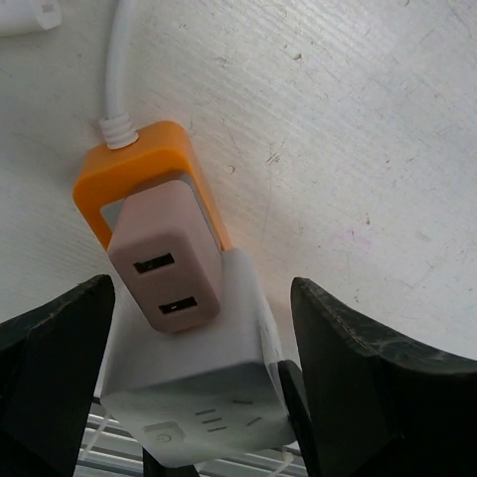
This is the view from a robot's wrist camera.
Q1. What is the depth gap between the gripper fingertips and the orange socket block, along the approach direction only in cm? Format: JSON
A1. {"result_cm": 2.9}

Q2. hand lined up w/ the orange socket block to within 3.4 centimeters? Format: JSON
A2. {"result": false}

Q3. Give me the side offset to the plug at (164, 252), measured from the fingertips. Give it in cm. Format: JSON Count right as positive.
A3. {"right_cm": -1.0}

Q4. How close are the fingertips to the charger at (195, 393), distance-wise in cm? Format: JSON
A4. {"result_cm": 3.9}

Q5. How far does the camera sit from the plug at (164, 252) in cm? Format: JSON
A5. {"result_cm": 11.6}

